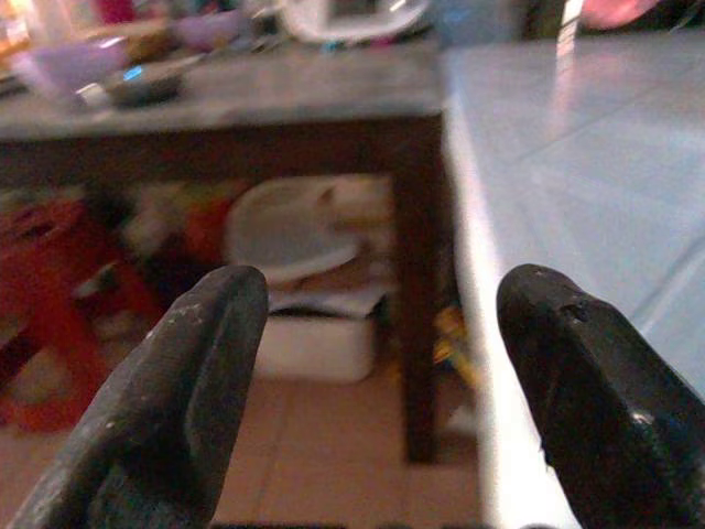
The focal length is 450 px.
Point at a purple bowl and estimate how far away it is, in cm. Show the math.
Pixel: (202, 33)
Edge pixels: (177, 37), (239, 28)
Size in the image = sqrt((239 - 177)^2 + (37 - 28)^2) = 63 px
Real size: about 13.2 cm
Distance = focal length * real size / size in the image = 450 * 13.2 / 63 = 94.3 cm
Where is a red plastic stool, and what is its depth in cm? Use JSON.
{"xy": [55, 248], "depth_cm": 86.0}
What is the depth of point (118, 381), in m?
0.063
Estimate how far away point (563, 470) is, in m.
0.076
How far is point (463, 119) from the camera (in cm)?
36.8
